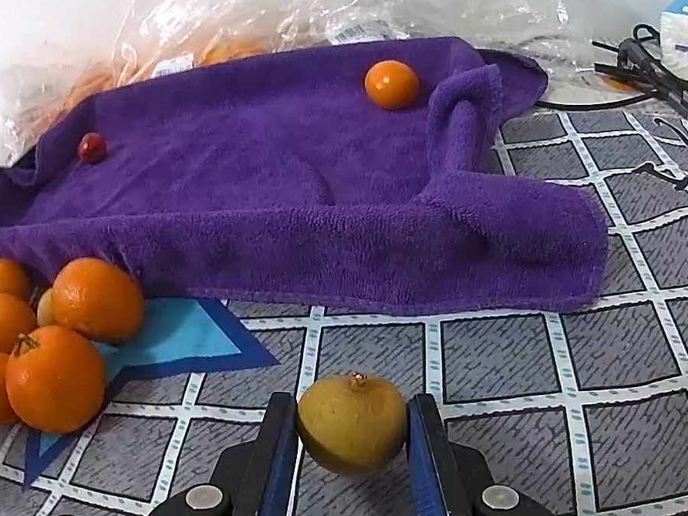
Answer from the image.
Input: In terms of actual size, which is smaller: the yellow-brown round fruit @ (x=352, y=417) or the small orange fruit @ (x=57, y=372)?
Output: the yellow-brown round fruit
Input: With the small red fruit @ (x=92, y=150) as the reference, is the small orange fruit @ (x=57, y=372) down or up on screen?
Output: down
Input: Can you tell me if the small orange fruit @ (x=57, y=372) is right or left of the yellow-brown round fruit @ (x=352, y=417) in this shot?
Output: left
